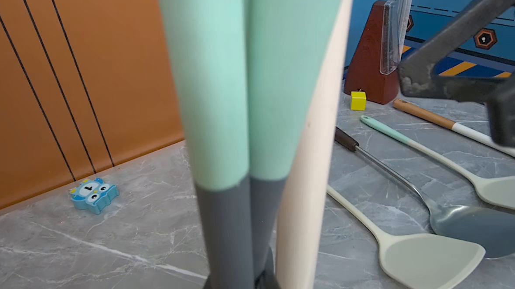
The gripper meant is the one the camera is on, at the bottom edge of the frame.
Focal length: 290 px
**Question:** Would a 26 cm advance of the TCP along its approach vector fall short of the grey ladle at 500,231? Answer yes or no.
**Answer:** No

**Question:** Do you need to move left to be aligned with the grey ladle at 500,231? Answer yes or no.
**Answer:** No

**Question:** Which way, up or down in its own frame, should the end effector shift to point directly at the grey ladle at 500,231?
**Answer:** Down

